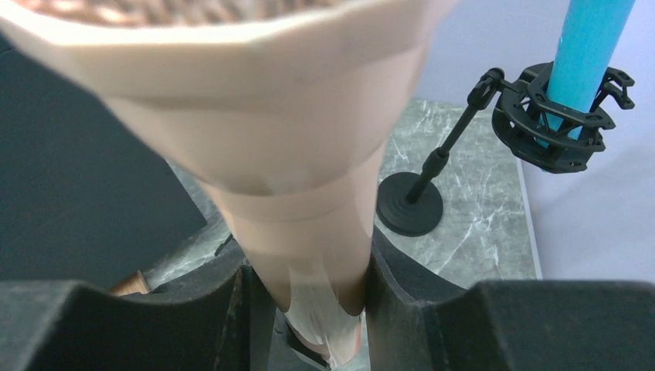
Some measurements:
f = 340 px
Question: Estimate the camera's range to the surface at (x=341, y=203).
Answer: 2.6 inches.

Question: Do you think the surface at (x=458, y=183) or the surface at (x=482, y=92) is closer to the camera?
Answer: The surface at (x=482, y=92).

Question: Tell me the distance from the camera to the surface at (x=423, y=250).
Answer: 20.1 inches.

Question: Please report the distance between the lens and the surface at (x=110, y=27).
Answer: 1.5 inches.

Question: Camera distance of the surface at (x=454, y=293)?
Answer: 2.7 inches.

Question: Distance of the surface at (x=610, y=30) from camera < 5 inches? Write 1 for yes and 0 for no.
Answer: 0

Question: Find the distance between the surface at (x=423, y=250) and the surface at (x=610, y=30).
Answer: 14.2 inches.

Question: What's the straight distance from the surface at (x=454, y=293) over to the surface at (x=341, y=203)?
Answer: 1.2 inches.

